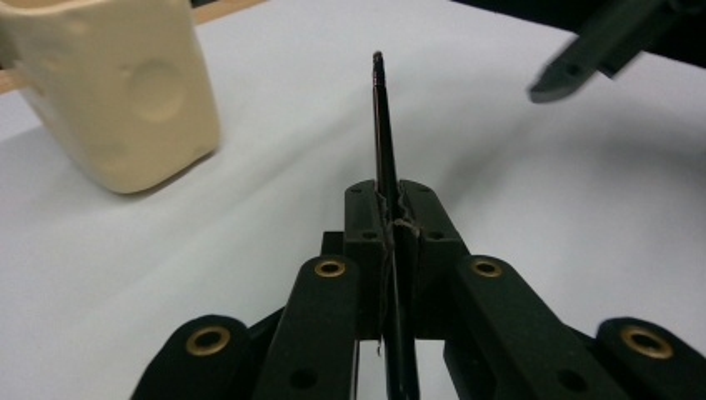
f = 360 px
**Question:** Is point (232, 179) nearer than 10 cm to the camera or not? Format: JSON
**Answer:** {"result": false}

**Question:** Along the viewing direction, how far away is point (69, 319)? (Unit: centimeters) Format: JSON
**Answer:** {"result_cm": 17.1}

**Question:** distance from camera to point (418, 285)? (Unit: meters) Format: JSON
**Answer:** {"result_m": 0.080}

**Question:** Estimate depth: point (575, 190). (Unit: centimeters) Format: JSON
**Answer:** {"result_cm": 24.8}

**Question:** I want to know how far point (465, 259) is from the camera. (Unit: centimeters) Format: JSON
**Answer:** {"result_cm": 7.5}

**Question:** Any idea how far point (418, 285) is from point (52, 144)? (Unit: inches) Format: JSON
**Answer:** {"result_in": 11.7}

